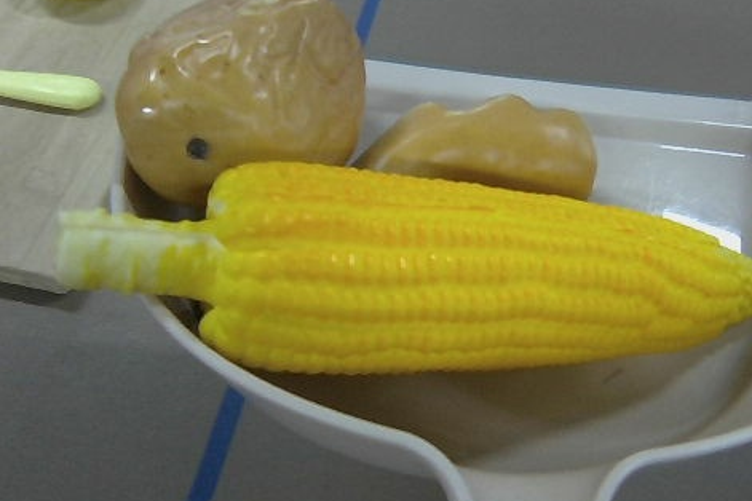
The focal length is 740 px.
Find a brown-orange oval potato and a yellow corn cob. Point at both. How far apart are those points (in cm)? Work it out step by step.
Brown-orange oval potato: at (251, 75), depth ~ 19.4 cm
Yellow corn cob: at (324, 267), depth ~ 18.0 cm
Gap across the image ~ 5.4 cm
Depth gap = 19.4 - 18.0 = 1.4 cm
Distance = sqrt(gap across the image**2 + depth gap**2) = sqrt(5.4**2 + 1.4**2) = 5.6 cm
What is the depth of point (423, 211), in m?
0.20
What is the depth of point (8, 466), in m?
0.32
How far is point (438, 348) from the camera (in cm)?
19.4
